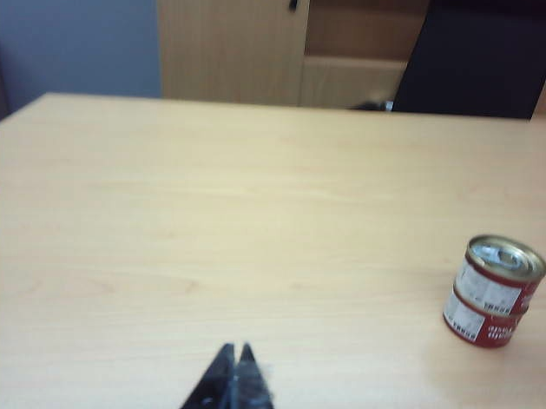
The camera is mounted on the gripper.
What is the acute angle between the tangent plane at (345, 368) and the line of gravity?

90°

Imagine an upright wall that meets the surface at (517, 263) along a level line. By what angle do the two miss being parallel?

90°

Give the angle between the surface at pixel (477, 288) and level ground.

85°

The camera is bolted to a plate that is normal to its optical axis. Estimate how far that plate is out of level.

62°

